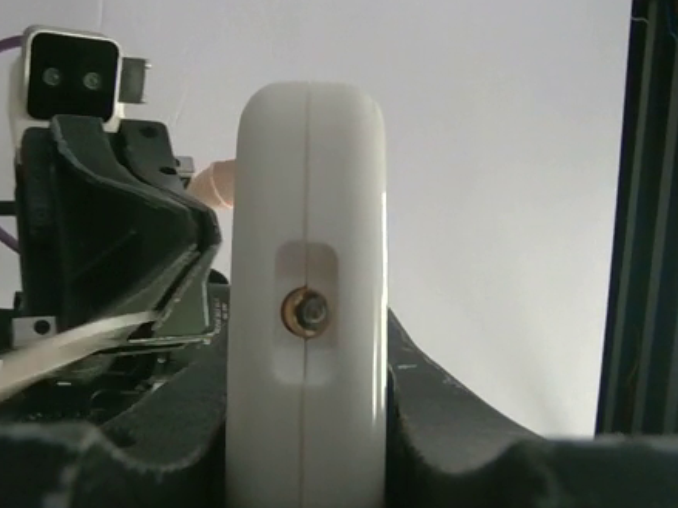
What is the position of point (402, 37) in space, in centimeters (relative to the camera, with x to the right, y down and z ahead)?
(8.6, -29.6, 89.5)

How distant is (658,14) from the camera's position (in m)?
2.38

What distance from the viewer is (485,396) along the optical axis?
1023 millimetres

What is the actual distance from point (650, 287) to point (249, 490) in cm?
280.7

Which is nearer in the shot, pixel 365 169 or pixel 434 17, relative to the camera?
pixel 365 169

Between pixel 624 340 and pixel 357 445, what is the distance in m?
2.88

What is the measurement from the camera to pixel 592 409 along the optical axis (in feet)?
3.55

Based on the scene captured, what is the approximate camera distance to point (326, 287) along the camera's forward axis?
6.8cm

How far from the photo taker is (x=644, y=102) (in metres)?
2.46

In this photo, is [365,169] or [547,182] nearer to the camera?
[365,169]

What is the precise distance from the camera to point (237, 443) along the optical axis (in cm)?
7.7

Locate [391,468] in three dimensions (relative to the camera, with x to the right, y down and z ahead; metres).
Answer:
(0.005, 0.020, 0.064)

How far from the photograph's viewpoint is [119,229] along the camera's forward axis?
24.4 centimetres

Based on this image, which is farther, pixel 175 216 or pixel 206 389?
pixel 175 216

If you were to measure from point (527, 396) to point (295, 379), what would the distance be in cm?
103.8

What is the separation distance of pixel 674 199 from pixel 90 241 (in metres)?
2.60

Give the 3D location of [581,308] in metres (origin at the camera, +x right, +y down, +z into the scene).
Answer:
(0.374, 0.082, 1.044)

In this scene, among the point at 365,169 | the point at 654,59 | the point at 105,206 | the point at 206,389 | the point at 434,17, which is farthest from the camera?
the point at 654,59

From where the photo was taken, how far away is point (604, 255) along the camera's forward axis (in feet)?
3.42

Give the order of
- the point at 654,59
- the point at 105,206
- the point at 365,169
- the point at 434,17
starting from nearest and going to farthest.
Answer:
1. the point at 365,169
2. the point at 105,206
3. the point at 434,17
4. the point at 654,59

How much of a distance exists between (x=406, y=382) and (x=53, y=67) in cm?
26.9

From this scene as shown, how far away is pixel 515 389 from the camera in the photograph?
1.03m
